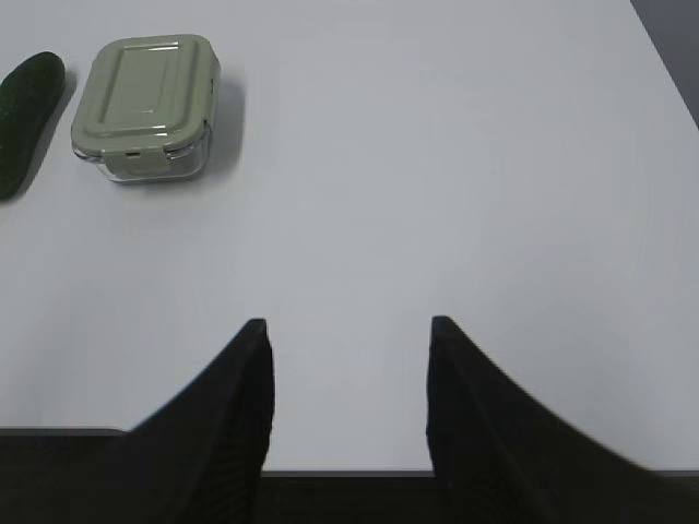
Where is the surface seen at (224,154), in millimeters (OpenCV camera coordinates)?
(-111, -76, 465)

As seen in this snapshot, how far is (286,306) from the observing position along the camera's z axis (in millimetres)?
380

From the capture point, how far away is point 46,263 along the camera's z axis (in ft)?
1.34

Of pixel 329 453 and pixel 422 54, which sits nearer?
pixel 329 453

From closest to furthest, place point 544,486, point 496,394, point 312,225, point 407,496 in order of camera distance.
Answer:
point 544,486 → point 496,394 → point 407,496 → point 312,225

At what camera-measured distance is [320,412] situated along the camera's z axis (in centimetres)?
33.7

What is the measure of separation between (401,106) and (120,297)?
0.29 m

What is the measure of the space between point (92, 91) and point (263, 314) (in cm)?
22.7

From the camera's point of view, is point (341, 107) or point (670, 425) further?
point (341, 107)

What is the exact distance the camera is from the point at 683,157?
449 mm

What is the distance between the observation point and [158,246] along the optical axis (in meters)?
0.41

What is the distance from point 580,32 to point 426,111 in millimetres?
197

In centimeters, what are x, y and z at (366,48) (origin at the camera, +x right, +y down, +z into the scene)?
(1.5, -19.5, 54.2)

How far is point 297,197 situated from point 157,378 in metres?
0.17

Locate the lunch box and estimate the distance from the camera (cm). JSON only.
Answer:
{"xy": [145, 104], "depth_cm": 41.7}

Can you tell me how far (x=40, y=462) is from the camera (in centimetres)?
29.0

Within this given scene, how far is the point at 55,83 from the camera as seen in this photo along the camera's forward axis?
0.50m

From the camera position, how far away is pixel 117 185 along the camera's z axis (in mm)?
450
